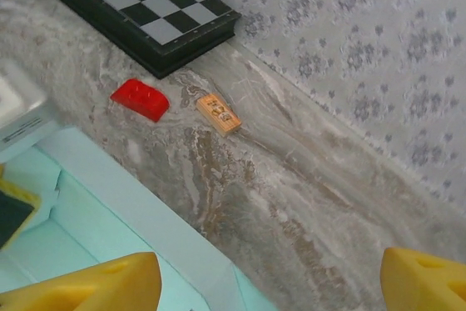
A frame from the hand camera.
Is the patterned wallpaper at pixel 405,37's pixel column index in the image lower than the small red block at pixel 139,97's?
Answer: no
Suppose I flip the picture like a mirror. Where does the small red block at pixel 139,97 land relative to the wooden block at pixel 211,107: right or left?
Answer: right
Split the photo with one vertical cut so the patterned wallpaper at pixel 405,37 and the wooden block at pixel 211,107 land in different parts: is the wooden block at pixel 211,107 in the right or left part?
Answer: left
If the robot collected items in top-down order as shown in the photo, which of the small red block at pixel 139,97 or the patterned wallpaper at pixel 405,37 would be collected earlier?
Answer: the patterned wallpaper
